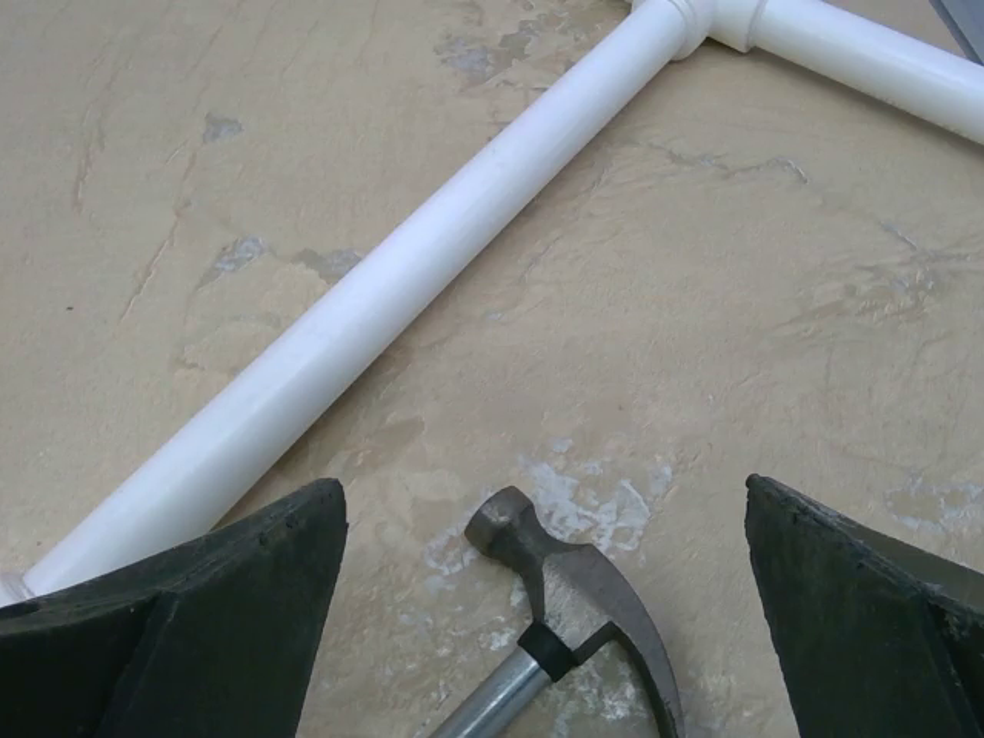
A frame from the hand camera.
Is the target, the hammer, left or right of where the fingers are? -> right
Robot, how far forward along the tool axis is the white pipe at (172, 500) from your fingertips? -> 1.3 cm
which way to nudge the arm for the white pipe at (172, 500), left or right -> left
